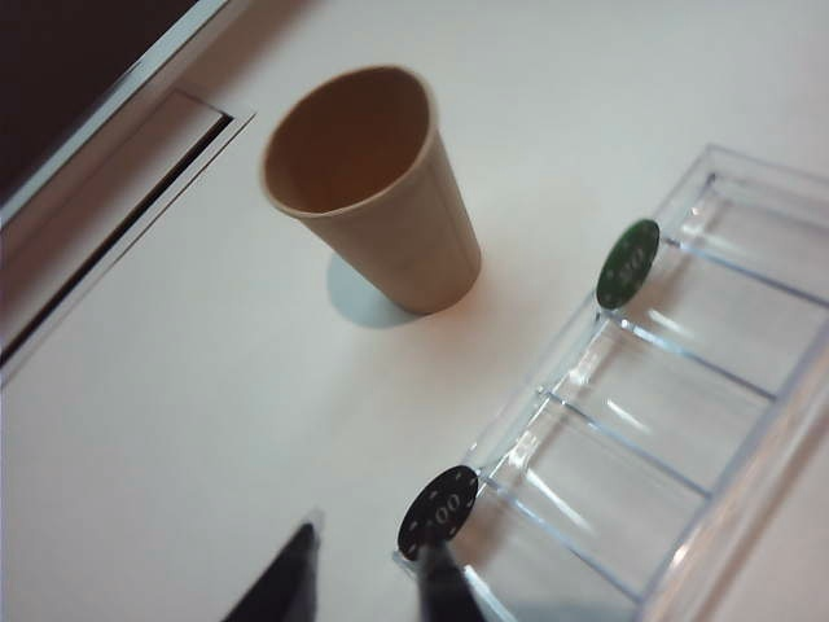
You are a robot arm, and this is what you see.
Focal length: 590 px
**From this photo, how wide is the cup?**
I'd put it at 0.062 meters.

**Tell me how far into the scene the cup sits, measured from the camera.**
Somewhere near 0.256 meters.

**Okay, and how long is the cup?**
It's 0.100 meters long.

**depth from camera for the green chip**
I'd estimate 0.228 meters.

